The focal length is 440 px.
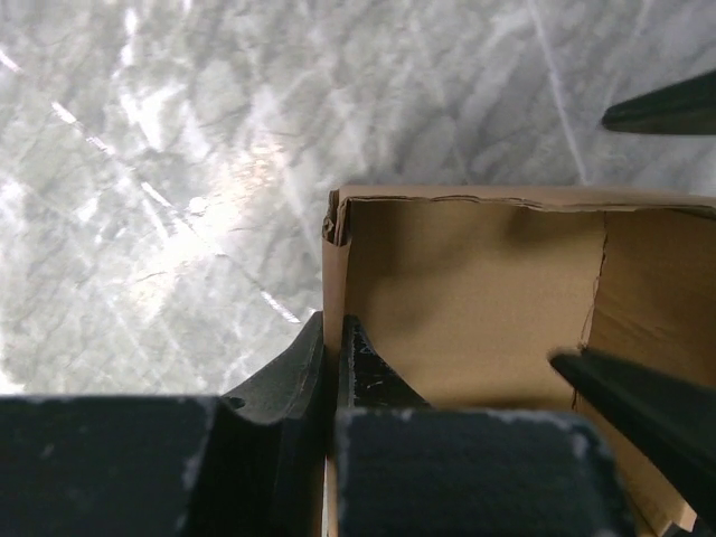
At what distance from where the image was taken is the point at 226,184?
0.166 meters

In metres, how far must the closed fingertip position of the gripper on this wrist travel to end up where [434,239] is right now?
0.050

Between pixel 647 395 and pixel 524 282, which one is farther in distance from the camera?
pixel 524 282

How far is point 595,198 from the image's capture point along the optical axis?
0.399 feet

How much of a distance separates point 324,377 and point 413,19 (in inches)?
5.04

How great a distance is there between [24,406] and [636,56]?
0.196 meters

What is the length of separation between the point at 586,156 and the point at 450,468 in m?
0.167

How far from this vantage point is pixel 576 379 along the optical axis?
4.52 inches

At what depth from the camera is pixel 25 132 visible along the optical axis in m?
0.159

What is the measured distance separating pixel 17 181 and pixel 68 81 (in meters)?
0.044

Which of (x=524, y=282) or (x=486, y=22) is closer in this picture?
(x=486, y=22)

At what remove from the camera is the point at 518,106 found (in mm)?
160

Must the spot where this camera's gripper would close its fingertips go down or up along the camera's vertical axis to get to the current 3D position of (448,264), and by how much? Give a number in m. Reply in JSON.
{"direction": "up", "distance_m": 0.020}

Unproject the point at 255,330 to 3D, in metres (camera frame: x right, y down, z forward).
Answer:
(-0.042, 0.025, 0.183)

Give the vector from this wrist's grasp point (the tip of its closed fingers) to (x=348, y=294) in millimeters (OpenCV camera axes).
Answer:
(3, -8, 24)

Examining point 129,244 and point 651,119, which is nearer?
point 651,119

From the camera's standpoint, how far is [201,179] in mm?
165

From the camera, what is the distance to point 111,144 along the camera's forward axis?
0.161m

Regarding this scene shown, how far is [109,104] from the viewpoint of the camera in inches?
6.19

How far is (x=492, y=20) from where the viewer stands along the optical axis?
0.498 feet

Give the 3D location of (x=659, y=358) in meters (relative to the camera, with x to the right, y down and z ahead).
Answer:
(0.101, 0.029, 0.144)

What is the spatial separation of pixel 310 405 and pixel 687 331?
0.405 feet

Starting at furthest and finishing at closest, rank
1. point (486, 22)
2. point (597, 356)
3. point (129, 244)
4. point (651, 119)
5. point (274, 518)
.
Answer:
point (129, 244) > point (486, 22) > point (597, 356) > point (651, 119) > point (274, 518)

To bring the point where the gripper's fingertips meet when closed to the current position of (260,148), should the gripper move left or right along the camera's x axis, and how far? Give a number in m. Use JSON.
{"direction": "left", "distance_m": 0.030}

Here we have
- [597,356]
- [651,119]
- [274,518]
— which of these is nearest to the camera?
[274,518]

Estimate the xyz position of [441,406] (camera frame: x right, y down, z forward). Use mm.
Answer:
(37, 59, 191)
